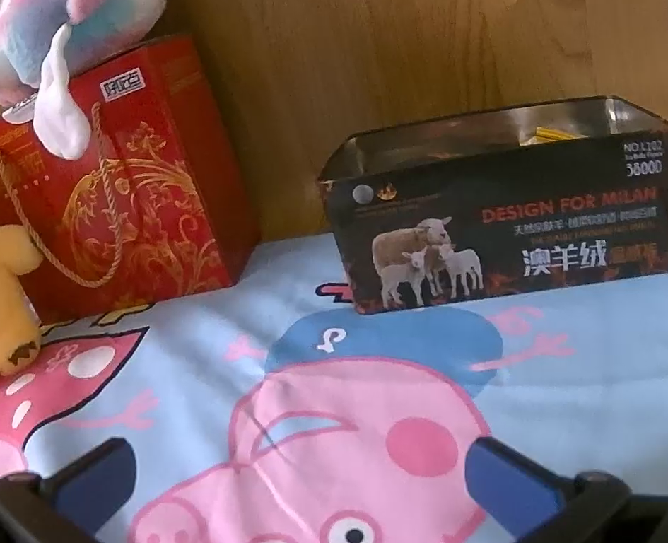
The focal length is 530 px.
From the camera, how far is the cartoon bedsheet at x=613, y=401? About 19.2 cm.
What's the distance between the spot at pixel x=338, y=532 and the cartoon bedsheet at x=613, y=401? About 12.4 cm.
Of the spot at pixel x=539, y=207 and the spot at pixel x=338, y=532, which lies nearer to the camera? The spot at pixel x=338, y=532.
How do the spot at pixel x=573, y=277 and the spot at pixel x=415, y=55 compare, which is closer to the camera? The spot at pixel x=573, y=277.
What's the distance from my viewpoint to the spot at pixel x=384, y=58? About 40.3 cm.
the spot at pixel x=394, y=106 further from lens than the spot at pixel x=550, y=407 Yes.
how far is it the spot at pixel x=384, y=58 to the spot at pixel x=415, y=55 About 2.5 cm.
